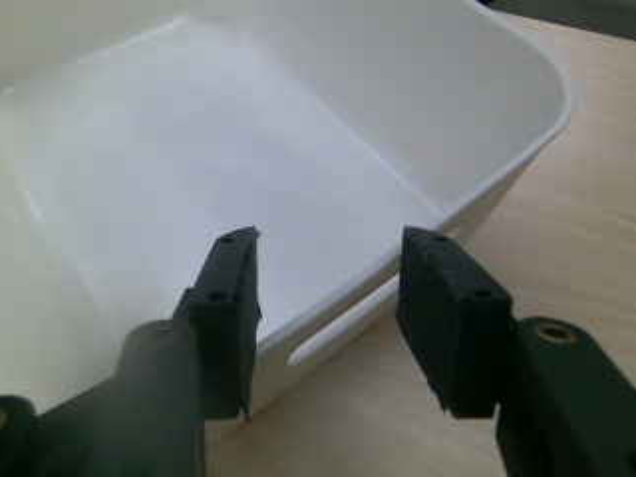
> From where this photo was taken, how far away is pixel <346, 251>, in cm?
21.6
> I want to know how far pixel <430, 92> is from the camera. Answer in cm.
20.9
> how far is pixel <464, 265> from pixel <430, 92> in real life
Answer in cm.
14.9
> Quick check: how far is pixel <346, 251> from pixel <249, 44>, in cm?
17.0
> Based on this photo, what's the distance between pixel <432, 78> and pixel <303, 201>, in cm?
8.7
